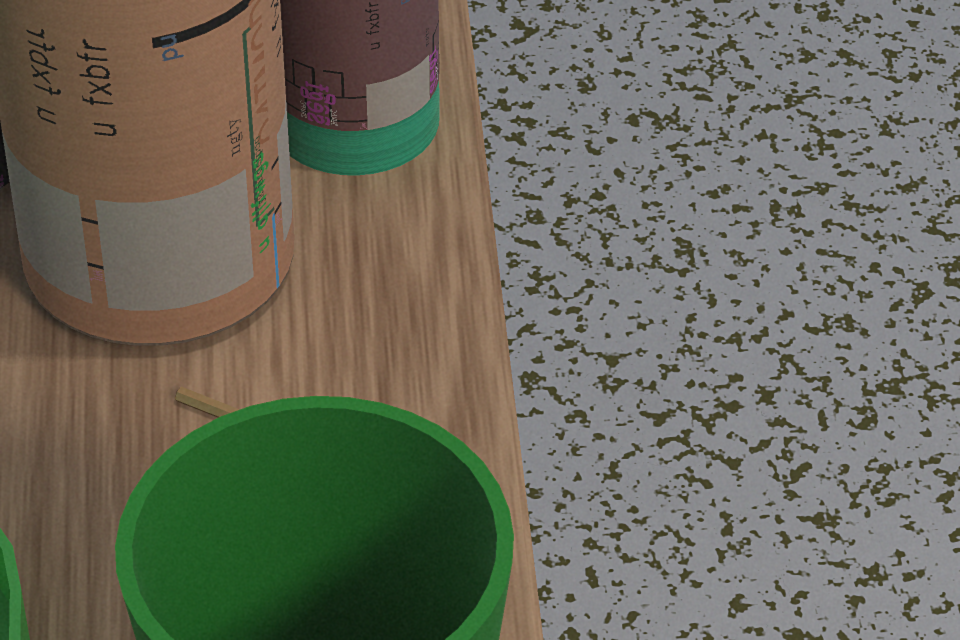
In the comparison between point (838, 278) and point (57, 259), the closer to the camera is point (57, 259).
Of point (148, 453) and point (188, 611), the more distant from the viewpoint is point (148, 453).
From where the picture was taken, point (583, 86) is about 2094 mm away.
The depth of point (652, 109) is 2076 mm.
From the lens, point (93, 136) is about 647 mm away.
